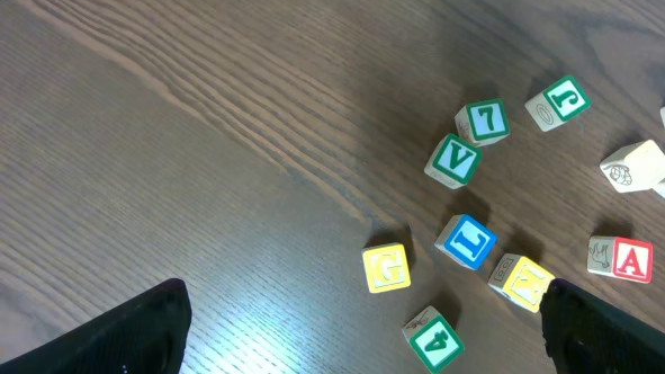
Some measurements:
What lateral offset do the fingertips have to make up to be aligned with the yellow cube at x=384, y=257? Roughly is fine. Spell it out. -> right by sixteen millimetres
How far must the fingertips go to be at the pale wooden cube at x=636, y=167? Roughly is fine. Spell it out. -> two hundred eighty-four millimetres
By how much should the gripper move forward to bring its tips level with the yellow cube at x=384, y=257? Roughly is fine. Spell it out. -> one hundred thirty-eight millimetres
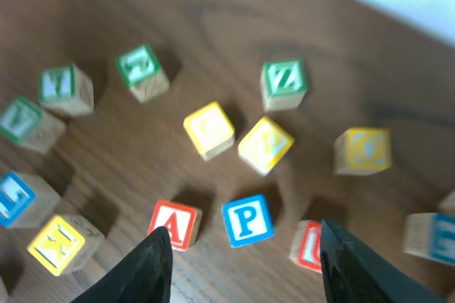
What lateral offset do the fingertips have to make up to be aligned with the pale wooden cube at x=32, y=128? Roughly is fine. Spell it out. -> left by one hundred sixty-one millimetres
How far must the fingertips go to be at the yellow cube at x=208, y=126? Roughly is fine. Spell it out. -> one hundred thirty-three millimetres
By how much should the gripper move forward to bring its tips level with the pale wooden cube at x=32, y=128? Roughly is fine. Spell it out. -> one hundred thirty-three millimetres
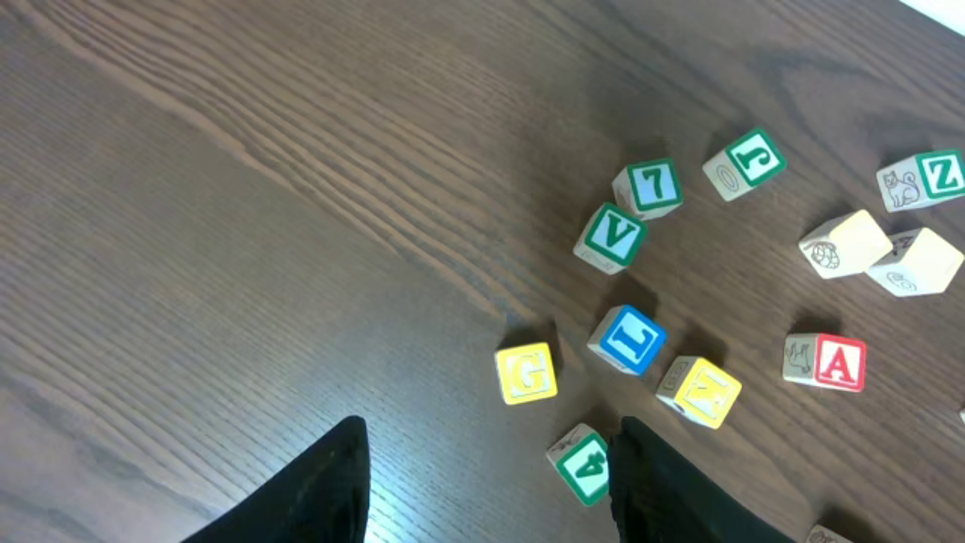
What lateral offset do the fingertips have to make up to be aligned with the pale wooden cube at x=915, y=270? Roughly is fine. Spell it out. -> right by two hundred fifty-nine millimetres
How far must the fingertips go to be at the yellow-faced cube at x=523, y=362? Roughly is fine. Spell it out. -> one hundred eighty-three millimetres
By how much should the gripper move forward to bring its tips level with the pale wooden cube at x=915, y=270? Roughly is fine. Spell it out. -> one hundred ninety-three millimetres
